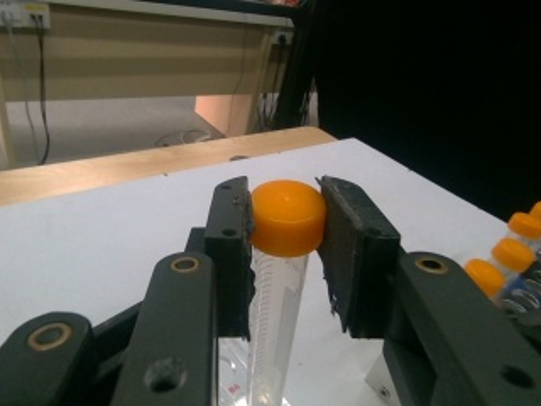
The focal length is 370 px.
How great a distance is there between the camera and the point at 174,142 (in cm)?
201.4

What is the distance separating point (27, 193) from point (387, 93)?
1.210 m

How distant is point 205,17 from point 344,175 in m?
1.191

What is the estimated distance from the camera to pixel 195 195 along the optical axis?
0.438 metres

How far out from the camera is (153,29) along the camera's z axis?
4.769 feet

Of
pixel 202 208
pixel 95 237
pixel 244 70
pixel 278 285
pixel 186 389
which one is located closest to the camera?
pixel 186 389

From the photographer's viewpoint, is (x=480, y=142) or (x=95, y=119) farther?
(x=95, y=119)

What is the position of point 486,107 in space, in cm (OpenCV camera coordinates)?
(60.2, -26.8, 106.4)

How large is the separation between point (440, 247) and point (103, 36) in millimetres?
1418

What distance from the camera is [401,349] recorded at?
3.04 inches

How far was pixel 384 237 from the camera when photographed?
0.253 feet

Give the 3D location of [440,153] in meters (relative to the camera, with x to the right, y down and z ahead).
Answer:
(0.538, -0.159, 1.201)

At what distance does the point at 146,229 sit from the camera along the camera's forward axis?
14.52 inches

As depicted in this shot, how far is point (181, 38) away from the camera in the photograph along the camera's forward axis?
153.8cm

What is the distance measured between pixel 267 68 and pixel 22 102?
1.105 metres

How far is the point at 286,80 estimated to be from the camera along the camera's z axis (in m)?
1.616

